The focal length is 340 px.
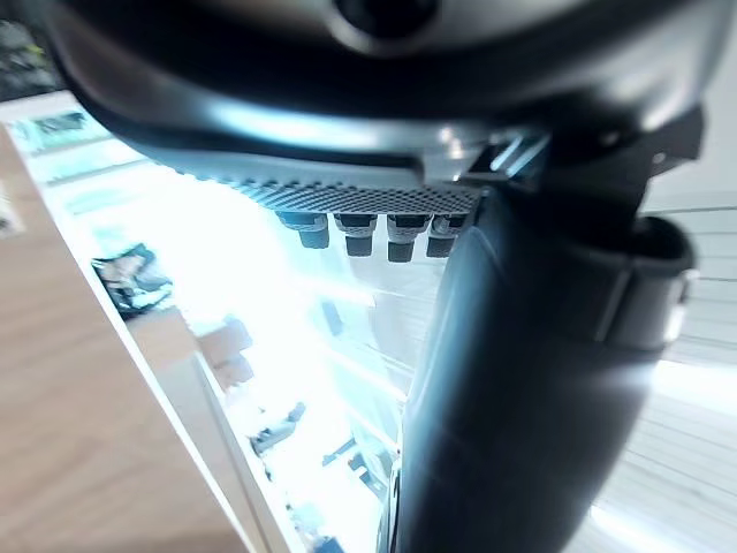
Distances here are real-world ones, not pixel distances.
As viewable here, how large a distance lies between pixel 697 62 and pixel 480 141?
24 millimetres

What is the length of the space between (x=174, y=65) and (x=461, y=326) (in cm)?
4.8

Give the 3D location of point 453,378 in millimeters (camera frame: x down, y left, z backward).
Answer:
(13, -11, -55)

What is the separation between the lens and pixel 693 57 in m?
0.036

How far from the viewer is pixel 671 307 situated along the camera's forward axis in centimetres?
4.1

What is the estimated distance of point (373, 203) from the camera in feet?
0.237

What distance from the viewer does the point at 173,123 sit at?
0.043m

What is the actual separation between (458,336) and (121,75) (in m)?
0.054

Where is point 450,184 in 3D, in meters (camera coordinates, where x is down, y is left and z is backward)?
(-0.017, -0.010, -0.053)

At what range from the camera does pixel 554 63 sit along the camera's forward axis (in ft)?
0.121

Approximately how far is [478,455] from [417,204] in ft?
0.154

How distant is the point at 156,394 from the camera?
0.701ft

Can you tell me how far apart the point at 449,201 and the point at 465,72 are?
2.7 centimetres

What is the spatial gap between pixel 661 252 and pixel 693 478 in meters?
2.112

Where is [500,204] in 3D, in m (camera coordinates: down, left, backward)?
(-0.012, -0.016, -0.047)

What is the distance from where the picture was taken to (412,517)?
0.068m

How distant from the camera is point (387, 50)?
1.50 inches

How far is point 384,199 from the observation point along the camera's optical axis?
6.8 cm
